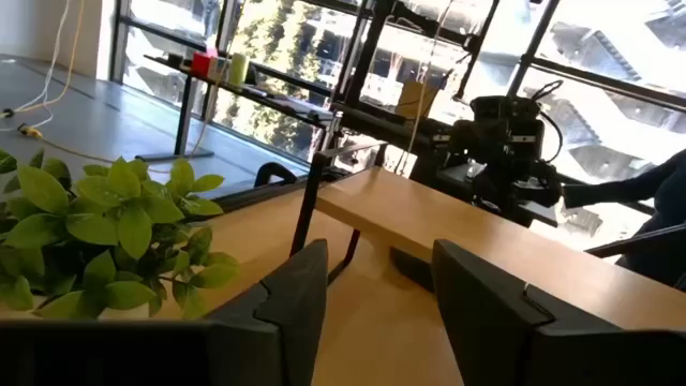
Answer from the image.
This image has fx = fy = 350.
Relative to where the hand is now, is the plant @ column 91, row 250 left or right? Left, judging by the image.
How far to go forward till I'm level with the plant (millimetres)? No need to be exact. Looks like 70 mm.
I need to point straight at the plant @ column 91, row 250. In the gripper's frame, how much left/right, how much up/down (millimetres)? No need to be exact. Shift 150 mm to the left and 37 mm down.
